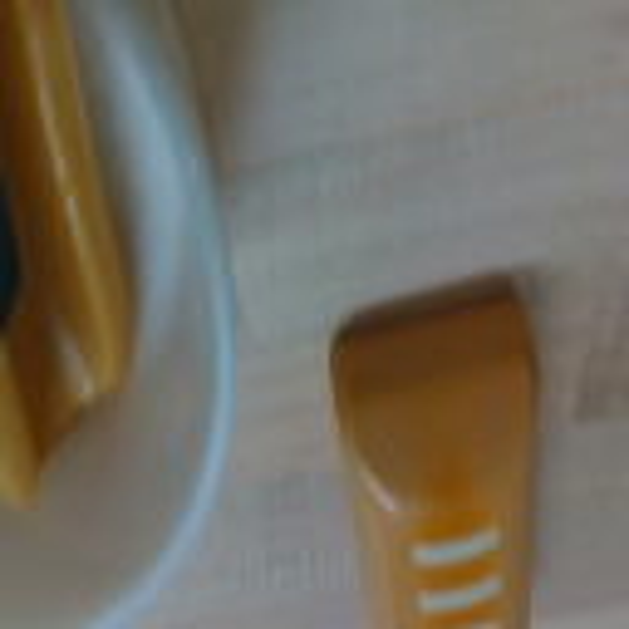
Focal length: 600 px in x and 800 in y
**Question:** Depth to pixel (297, 297), please.
**Answer:** Around 13.8 cm

**Question:** Is pixel (366, 46) or pixel (312, 557) the nearer one?
**Answer:** Pixel (366, 46)

**Question:** Compute the depth of pixel (415, 194) in camera coordinates.
**Answer:** Around 12.7 cm

**Question:** How far is pixel (272, 316) from pixel (366, 46)?
**Answer:** Around 5.1 cm

**Question:** Pixel (272, 316): less than 20 cm from camera? Answer yes or no.
**Answer:** Yes

**Question:** Next, the distance between pixel (415, 425) and pixel (415, 194).
**Answer:** Around 3.7 cm

**Question:** How far into the scene is pixel (405, 336), counting from the camera?
**Answer:** Around 13.7 cm

**Question:** Give me the range from the camera to pixel (415, 425).
**Answer:** Around 13.1 cm

